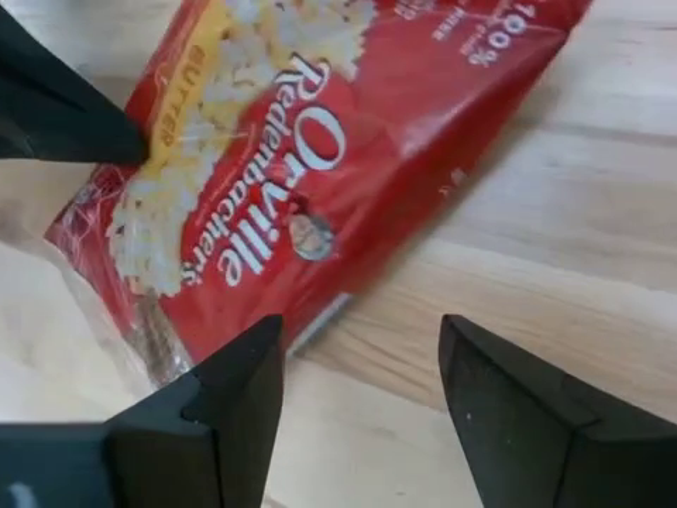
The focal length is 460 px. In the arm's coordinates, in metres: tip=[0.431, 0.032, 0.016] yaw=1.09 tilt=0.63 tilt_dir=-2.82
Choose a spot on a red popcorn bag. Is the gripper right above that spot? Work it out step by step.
Red popcorn bag: pixel (323, 107)
Spot straight below the gripper: (388, 328)
Error right in the picture ≈ -0.011 m
Error up in the picture ≈ 0.058 m
Picture right, in the arm's axes = (cos(yaw), sin(yaw)) = (cos(1.09), sin(1.09)) = (0.462, 0.887)
Picture up, in the arm's axes = (-sin(yaw), cos(yaw)) = (-0.887, 0.462)
Move = error right × picture right + error up × picture up = -0.011 × (0.462, 0.887) + 0.058 × (-0.887, 0.462) = (-0.057, 0.017) m
Target = tip + move = (0.431, 0.032) + (-0.057, 0.017) = (0.374, 0.049) m
Length of the move = √((-0.057)² + 0.017²) = 0.059 m
Lined up (within 0.02 m)? 0.059 ≥ 0.02, so no
